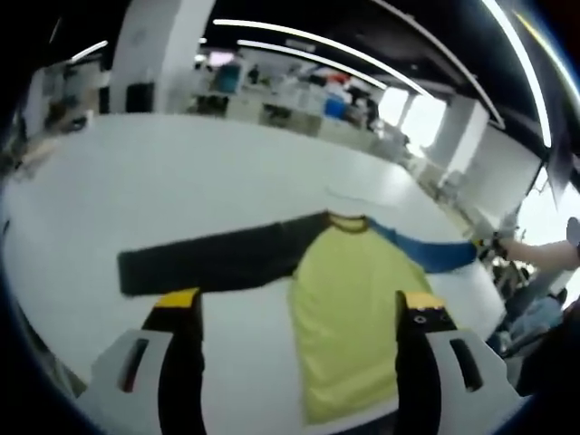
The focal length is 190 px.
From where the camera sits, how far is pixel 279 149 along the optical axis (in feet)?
2.479

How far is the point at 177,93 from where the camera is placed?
1996 millimetres

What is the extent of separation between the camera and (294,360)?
0.203 meters

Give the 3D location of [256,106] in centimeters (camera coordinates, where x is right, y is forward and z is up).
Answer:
(-49.4, 201.5, 125.6)

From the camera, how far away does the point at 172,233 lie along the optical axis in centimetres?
29.9

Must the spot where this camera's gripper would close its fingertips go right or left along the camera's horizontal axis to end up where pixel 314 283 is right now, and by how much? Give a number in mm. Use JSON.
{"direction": "right", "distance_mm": 30}

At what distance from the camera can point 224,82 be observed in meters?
1.787

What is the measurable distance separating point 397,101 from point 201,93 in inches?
281.29

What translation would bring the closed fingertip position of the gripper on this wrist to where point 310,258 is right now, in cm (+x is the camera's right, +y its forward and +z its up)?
(2.6, 22.6, -3.5)

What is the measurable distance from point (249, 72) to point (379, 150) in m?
5.559

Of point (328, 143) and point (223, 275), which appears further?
point (328, 143)

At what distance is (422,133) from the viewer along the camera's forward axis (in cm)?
481.3

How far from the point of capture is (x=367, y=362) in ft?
0.686

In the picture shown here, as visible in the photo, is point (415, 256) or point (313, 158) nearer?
point (415, 256)

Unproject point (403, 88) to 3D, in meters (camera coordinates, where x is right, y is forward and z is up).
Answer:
(4.117, 5.511, 4.807)

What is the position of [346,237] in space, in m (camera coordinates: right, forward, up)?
(0.113, 0.434, -0.059)

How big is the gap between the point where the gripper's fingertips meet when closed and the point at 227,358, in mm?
168

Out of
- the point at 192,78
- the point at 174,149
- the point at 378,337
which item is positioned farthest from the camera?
the point at 192,78

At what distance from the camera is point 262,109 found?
7.199ft

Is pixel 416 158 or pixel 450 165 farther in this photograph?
pixel 450 165

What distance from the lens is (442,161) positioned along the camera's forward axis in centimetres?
345.6

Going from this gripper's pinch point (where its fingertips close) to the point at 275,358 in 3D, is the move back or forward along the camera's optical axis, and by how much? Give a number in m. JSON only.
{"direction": "forward", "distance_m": 0.075}

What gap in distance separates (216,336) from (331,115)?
2.607 meters

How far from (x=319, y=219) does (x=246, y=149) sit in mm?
400

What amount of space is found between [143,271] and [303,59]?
831.9cm

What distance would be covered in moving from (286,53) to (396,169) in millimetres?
7423

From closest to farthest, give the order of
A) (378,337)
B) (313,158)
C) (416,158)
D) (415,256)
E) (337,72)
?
(378,337) < (415,256) < (313,158) < (416,158) < (337,72)
